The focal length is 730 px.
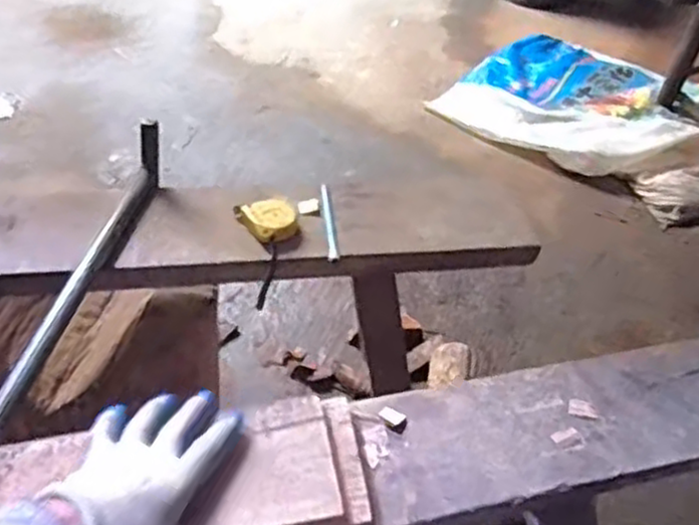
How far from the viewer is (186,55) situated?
7.260 ft

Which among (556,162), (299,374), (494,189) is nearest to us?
(494,189)

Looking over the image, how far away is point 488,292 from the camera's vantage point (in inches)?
57.89

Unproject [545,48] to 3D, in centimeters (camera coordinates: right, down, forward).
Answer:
(55.6, -60.5, 204.3)

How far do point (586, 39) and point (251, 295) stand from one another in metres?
1.32

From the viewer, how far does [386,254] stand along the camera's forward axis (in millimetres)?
876

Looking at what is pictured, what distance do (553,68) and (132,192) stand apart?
145.7 cm

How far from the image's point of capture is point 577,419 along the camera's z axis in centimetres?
67.1

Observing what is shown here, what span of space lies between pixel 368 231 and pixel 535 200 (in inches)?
35.36

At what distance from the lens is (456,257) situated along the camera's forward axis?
0.87m

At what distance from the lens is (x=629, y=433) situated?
0.66 m

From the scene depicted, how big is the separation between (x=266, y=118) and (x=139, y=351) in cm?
115.4

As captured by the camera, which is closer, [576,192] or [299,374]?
[299,374]

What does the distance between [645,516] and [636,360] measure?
1.611ft

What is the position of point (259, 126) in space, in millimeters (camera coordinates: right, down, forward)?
(-232, -353, 1911)

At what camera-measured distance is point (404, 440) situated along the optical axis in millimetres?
657

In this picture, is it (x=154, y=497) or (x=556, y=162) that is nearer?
(x=154, y=497)

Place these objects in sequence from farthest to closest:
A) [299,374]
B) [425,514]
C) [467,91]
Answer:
1. [467,91]
2. [299,374]
3. [425,514]

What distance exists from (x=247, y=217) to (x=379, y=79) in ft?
4.19

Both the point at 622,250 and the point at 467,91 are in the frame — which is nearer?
the point at 622,250

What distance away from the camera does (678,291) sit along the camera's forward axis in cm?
146.2

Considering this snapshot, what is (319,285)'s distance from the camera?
1.48m

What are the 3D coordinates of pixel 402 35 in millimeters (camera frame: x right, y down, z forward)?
(161, -689, 2216)
